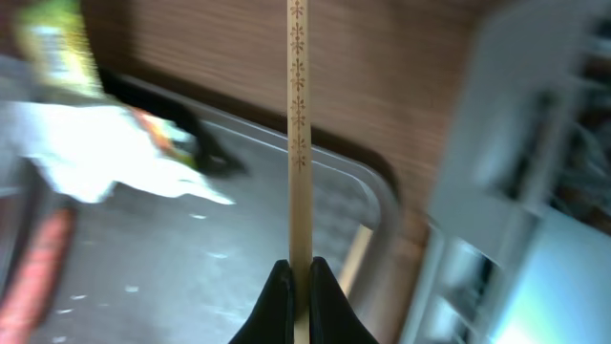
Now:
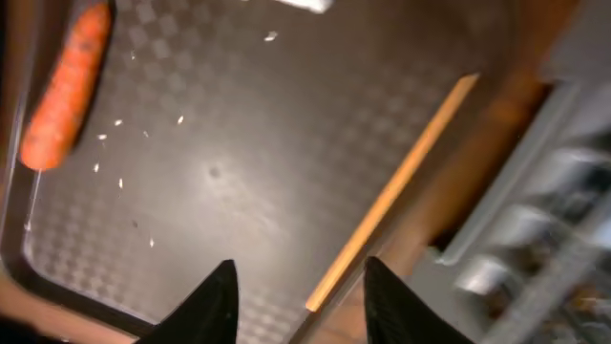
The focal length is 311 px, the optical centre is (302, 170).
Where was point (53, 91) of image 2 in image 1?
[22, 284]
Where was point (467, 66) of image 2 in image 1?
[364, 217]
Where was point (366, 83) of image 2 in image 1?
[283, 242]
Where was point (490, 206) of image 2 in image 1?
[410, 338]
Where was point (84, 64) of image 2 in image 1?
[48, 258]
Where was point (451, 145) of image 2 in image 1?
[368, 282]
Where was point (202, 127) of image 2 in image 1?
[152, 293]
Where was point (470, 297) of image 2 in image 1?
out of view
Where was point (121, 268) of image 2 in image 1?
out of view
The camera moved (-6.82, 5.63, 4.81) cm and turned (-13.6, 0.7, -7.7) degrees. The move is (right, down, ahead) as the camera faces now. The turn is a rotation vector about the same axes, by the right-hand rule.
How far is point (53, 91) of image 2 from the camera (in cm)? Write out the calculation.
Same point in image 1: (22, 284)
Lens distortion: small
Without the rotation = (22, 284) rotated by (13.6, -0.7, 7.7) degrees = (20, 170)
Shift in y = 170 - 91 = 79 px
Pixels from centre = 170 - 170 = 0 px
Depth = (focal length * move down - pixels from centre * move ahead) / shift = (311 * 5.63 - 0 * 4.81) / 79 = (1750.93 - 0) / 79 = 1750.93 / 79 = 22.2 cm
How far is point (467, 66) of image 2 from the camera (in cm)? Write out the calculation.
Same point in image 1: (364, 217)
Lens distortion: small
Without the rotation = (364, 217) rotated by (13.6, -0.7, 7.7) degrees = (358, 150)
Shift in x = 358 - 467 = -109 px
Pixels from centre = 358 - 302 = 56 px
Depth = (focal length * move right - pixels from centre * move ahead) / shift = (311 * (-6.82) - 56 * 4.81) / (-109) = (-2121.02 - 269.36) / (-109) = -2390.38 / (-109) = 21.9 cm
